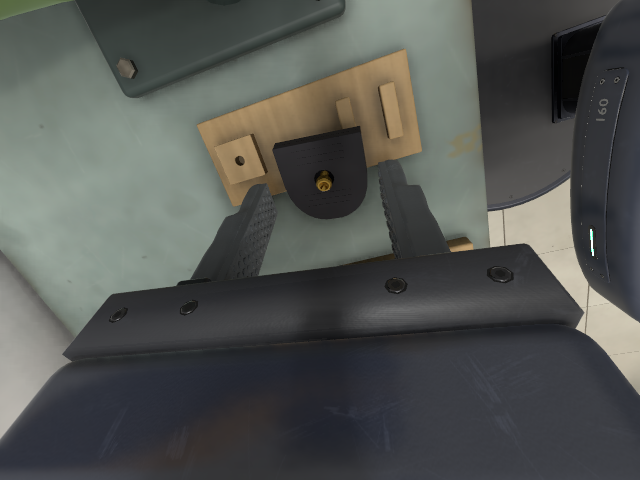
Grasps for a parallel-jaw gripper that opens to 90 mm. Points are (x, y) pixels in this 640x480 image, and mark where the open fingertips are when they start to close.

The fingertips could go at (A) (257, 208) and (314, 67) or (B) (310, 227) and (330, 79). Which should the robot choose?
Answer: B

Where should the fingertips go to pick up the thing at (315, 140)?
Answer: [[266, 176], [383, 154]]

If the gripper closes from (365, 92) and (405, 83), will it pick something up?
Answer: Yes

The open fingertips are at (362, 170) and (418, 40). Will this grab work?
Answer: No

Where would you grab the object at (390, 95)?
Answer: [[377, 60], [398, 156]]

